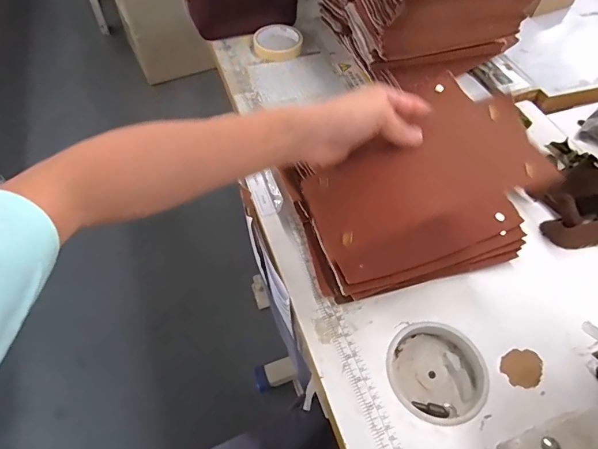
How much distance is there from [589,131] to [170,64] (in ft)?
4.935

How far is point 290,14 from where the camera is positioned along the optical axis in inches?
29.87

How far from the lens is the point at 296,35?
0.754 m

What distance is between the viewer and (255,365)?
105.3 cm

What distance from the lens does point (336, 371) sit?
43.9cm

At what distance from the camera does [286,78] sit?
706 mm

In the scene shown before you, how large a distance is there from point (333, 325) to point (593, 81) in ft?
2.121

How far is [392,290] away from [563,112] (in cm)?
46.6

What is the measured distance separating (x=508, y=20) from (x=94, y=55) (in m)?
1.768

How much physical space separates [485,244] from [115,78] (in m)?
1.823

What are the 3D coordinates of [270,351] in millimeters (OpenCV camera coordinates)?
(-74, 333, 1056)

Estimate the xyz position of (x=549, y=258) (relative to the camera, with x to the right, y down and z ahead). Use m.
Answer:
(0.322, 0.043, 0.518)

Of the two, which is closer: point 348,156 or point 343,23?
point 348,156

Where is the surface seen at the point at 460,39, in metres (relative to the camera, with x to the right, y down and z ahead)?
(0.253, -0.289, 0.631)

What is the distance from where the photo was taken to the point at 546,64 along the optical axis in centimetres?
74.1

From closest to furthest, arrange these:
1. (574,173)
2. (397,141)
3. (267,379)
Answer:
1. (397,141)
2. (574,173)
3. (267,379)

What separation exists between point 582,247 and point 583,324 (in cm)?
11.0

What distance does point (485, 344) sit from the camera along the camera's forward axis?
460 mm

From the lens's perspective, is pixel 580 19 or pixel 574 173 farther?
pixel 580 19

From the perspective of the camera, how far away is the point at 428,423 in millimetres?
413

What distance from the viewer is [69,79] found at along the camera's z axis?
1.767 m

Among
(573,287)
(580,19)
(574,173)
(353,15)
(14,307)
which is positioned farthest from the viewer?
(580,19)
